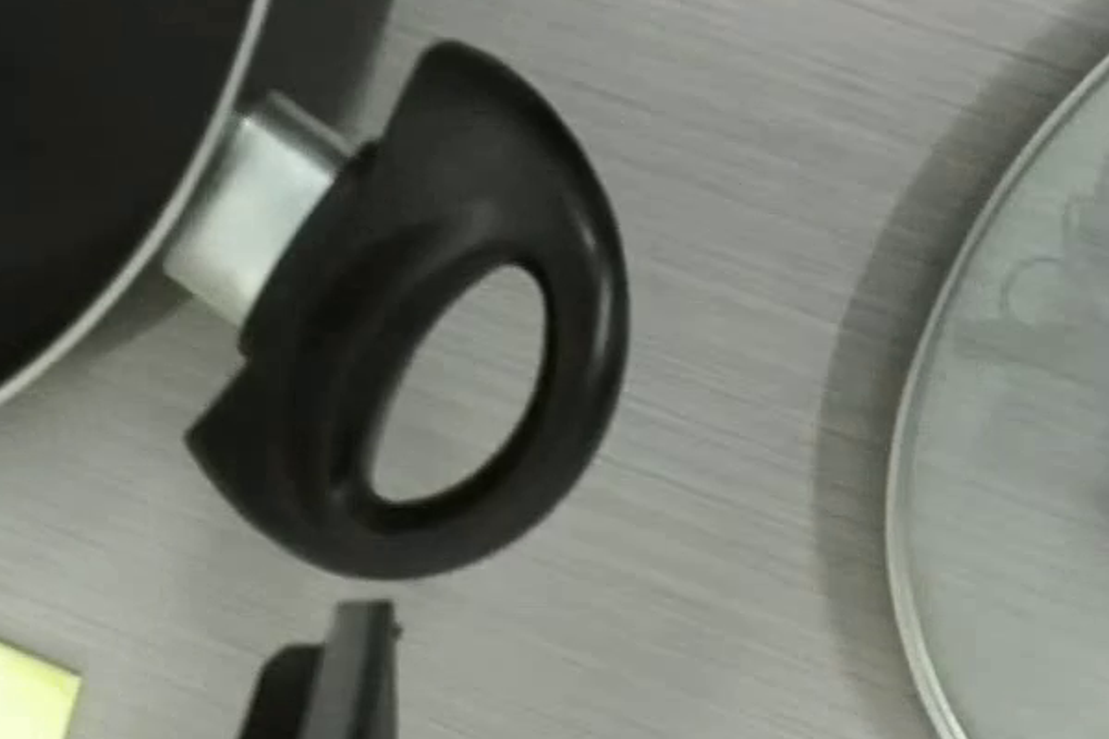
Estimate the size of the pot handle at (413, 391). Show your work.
Actual size ≈ 7.8 cm
Edges: (300, 555), (581, 150)
Size in the image = √((581 - 300)² + (555 - 150)²) = 493 px
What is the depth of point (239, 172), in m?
0.21
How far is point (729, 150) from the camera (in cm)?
29.6
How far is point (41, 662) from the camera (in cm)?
36.8
